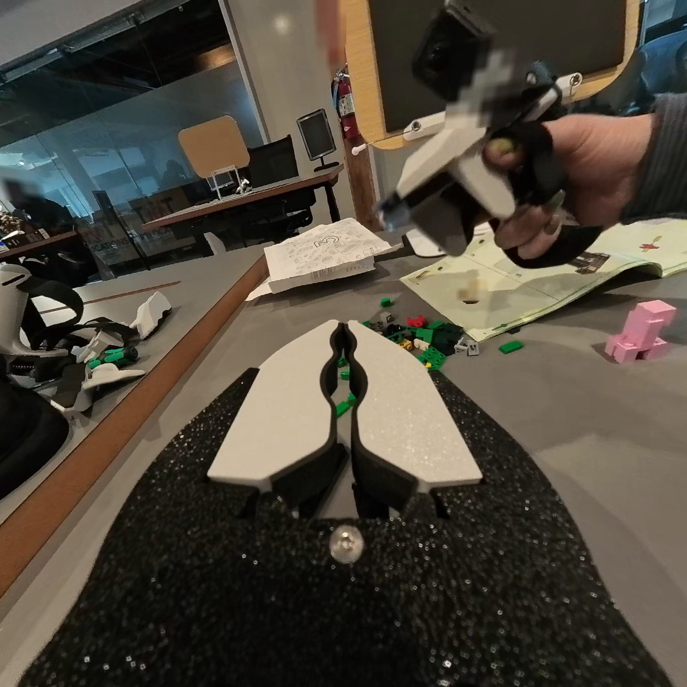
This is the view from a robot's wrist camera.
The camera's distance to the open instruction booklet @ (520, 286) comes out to 1 foot.
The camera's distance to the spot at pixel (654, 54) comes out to 8 feet.
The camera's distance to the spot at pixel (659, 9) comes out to 11 feet.
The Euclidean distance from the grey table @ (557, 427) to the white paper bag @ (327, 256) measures 1 foot.
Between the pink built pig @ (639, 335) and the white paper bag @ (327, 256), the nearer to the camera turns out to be the pink built pig.
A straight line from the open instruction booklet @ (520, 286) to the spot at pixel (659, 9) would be 20 feet long.
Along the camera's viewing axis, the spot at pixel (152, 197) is 13 feet out.
